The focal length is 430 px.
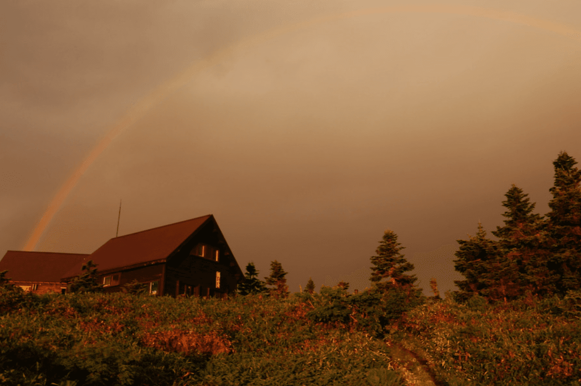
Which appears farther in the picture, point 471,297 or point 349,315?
point 471,297

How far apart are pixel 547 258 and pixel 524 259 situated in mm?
3130

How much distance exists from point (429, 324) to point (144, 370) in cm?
1216

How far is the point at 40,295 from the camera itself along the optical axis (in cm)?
2166

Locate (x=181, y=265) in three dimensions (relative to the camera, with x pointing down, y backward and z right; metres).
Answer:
(5.98, -35.78, -9.05)

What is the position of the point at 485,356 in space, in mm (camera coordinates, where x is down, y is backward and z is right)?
(5300, -13984, 6339)

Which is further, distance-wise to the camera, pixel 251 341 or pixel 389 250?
pixel 389 250

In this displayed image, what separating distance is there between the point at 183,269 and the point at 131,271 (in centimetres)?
447

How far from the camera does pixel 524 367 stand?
42.8ft

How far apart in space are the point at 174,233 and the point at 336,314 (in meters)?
22.7

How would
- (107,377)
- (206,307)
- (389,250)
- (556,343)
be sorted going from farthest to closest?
(389,250) → (206,307) → (556,343) → (107,377)

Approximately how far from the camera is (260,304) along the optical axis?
2448cm

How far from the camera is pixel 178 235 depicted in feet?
121

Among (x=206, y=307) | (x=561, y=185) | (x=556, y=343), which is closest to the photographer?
(x=556, y=343)

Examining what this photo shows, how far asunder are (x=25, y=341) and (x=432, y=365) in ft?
42.3

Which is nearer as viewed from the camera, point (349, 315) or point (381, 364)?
point (381, 364)

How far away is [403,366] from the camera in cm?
1516

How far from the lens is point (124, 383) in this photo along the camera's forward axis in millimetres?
10664

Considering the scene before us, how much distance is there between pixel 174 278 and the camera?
34.7m

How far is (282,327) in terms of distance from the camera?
62.8ft

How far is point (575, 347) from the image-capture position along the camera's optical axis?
1317 centimetres

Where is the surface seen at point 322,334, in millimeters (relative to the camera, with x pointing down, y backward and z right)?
(6027, -18297, 1370)

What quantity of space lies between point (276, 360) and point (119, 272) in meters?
26.4
